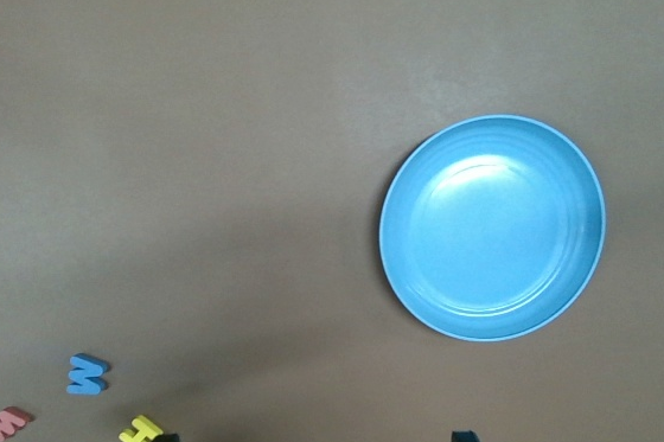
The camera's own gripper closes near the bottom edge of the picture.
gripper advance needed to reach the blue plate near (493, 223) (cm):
25.9
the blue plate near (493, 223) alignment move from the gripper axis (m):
right by 0.145; up by 0.074
